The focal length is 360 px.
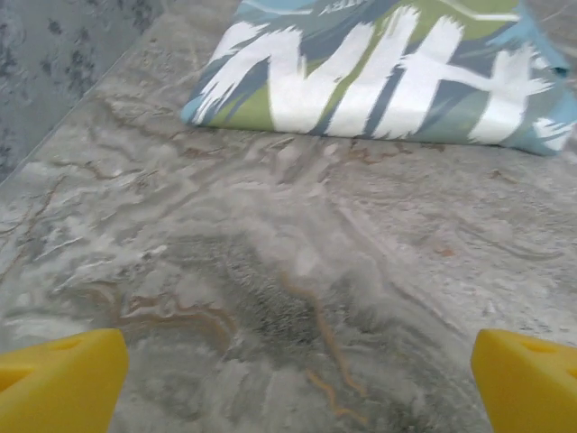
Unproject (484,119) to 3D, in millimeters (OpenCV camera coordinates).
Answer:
(100, -51, 183)

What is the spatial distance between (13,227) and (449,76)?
0.249 metres

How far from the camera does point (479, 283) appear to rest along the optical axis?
0.518 ft

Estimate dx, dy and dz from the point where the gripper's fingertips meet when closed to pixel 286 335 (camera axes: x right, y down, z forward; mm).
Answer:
(-4, 14, 55)

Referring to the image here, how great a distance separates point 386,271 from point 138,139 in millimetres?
168

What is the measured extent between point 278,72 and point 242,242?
4.17 inches

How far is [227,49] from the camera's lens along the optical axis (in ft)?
0.758

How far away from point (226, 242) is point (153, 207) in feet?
0.155

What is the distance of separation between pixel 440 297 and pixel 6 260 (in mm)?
208

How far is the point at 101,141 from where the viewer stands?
0.221 meters

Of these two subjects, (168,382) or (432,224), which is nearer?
(168,382)

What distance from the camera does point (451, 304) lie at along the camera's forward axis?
0.153 metres

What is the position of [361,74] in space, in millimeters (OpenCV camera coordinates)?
(39, -81, 199)

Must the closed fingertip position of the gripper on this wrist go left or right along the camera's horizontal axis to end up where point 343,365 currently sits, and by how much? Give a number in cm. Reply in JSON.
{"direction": "right", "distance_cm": 1.9}

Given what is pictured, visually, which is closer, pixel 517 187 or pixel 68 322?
pixel 68 322

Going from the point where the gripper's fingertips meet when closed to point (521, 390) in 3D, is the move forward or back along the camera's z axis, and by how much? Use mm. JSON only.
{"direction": "back", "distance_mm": 19}

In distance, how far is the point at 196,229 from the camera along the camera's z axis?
180 mm

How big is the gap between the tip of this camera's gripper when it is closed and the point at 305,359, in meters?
0.054

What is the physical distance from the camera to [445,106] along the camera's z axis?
186 millimetres

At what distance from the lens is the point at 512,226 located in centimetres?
17.4

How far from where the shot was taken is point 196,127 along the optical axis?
0.225 m

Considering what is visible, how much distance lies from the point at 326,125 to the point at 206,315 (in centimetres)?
12.1

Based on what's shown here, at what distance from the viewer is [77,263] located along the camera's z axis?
0.171 m

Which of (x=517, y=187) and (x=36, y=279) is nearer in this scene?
(x=36, y=279)

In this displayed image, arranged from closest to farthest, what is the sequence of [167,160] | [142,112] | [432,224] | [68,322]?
[68,322] < [432,224] < [167,160] < [142,112]

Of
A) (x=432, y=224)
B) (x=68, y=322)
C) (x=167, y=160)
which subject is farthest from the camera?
(x=167, y=160)

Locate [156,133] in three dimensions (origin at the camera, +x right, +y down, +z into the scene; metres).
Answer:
(-0.086, -0.053, 0.223)
